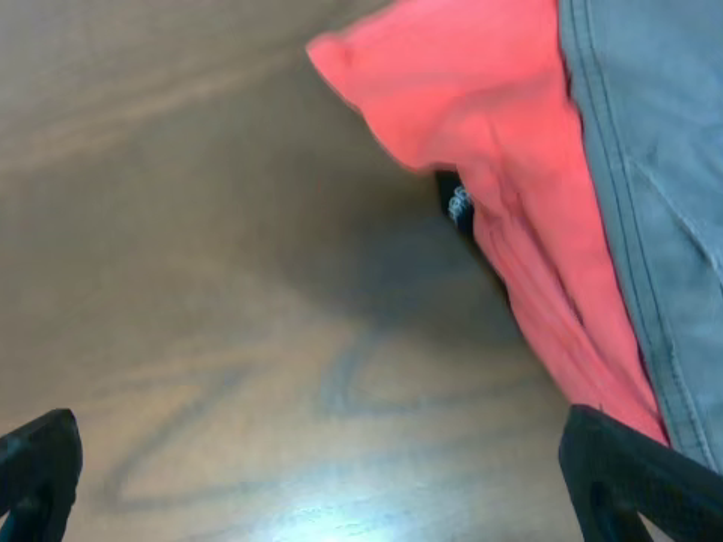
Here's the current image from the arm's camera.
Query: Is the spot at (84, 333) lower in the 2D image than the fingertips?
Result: no
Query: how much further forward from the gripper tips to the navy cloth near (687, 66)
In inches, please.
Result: about 7.4 in
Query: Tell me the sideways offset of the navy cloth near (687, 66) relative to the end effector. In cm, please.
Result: right by 18.2 cm
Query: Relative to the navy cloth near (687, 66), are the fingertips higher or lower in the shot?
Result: lower
